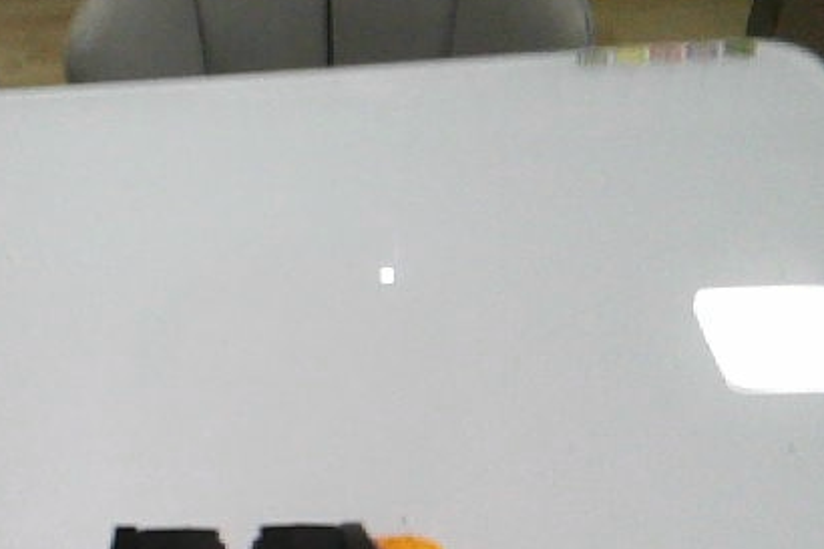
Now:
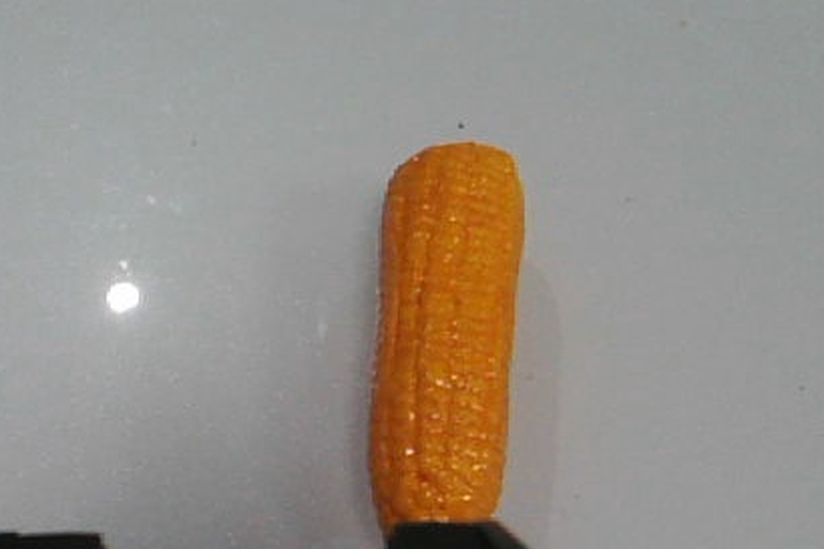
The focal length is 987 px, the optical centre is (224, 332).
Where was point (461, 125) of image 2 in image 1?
[404, 519]
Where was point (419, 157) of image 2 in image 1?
hidden
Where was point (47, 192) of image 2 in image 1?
out of view
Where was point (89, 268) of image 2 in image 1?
out of view
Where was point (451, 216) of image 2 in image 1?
out of view
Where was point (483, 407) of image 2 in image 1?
out of view
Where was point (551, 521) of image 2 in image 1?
out of view
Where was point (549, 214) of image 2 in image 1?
out of view
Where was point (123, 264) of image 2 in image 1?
out of view
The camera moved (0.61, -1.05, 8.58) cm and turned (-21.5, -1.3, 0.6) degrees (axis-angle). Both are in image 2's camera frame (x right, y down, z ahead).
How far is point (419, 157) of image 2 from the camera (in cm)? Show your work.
Match in image 1: hidden, so can't triangulate
Depth by eye ≈ 31.3 cm
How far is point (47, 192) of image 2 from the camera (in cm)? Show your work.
Match in image 1: out of view, so can't triangulate
Depth by eye ≈ 37.5 cm
